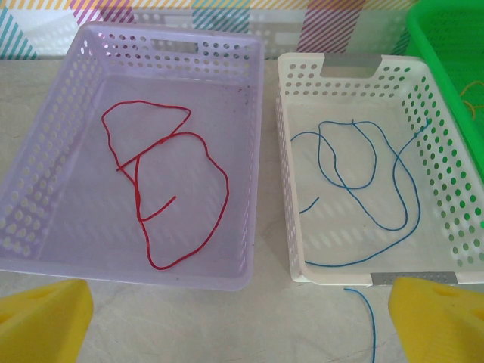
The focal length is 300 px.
[request] After going 12 cm forward, am I still short of the purple basket at [255, 144]?
[reply] Yes.
[request] How far should you strafe to line up with the purple basket at [255, 144]? Use a full sentence.
[reply] Measured left/right from the fingertips, the purple basket at [255, 144] sits 2 cm to the right.
[request] From the wrist camera, does the white basket at [287, 159] show up left or right of the gripper? Use a full sentence.
[reply] The white basket at [287, 159] is positioned to the gripper's right.
[request] What distance along the pointing axis separates the jaws from the white basket at [287, 159]? Use a full sentence.
[reply] Depth-wise, along the approach, the white basket at [287, 159] lies in front of the fingers by 23 cm.
